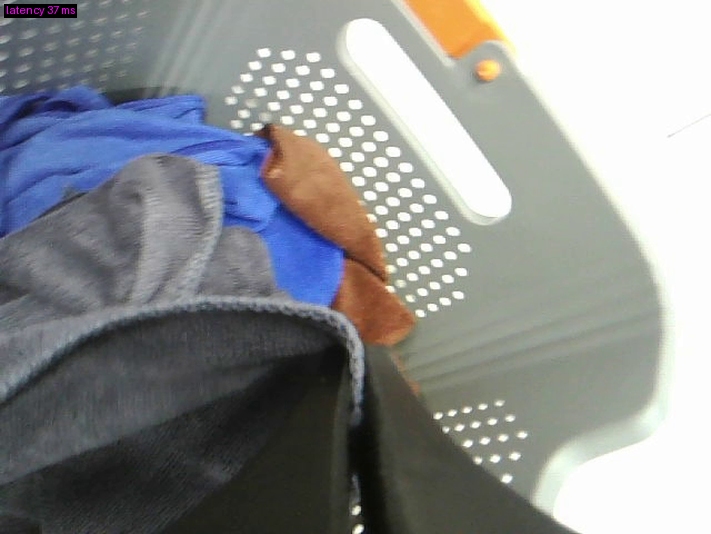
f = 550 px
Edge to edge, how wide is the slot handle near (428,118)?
2.8cm

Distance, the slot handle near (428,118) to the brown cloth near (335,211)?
6.7cm

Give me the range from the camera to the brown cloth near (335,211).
28.5cm

